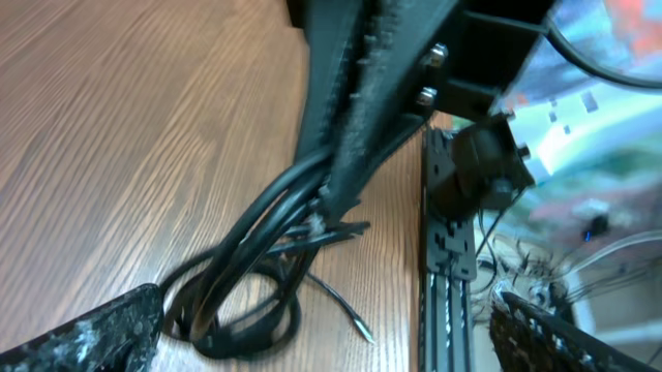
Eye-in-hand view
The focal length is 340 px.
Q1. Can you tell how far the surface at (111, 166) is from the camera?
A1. Around 15 in.

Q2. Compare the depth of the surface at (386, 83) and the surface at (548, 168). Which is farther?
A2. The surface at (548, 168).

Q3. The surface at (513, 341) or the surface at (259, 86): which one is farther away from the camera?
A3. The surface at (259, 86).

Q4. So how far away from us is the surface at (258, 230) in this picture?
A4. Around 4 in.

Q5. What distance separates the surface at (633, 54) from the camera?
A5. Around 32 in.

